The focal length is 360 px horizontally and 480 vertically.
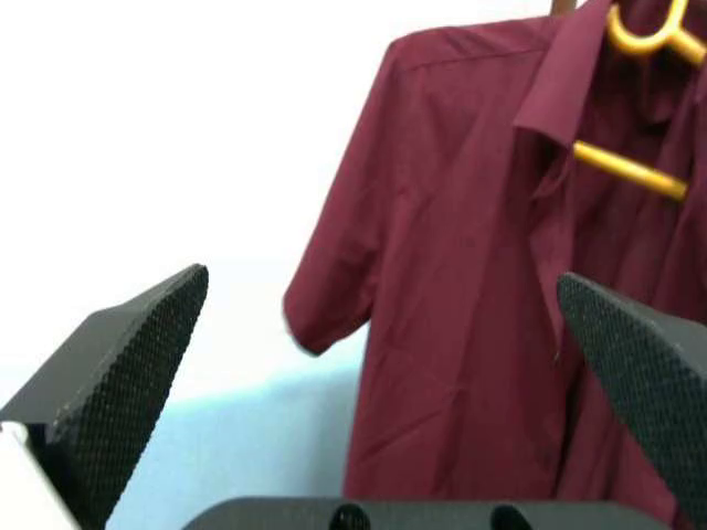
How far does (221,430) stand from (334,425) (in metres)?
0.195

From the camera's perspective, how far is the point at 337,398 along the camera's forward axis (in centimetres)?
64.5

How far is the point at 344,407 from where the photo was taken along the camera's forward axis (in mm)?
655

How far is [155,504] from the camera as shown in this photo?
54.4 cm

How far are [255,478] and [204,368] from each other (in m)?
0.174

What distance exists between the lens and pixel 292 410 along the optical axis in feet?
2.020

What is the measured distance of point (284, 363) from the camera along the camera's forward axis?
23.88 inches

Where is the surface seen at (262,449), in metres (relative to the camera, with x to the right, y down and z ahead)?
(-0.149, 0.232, 0.604)

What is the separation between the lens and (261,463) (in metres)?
0.607

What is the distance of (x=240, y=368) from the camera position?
577mm

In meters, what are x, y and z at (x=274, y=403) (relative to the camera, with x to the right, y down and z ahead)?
(-0.128, 0.173, 0.602)

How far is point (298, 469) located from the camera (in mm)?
636

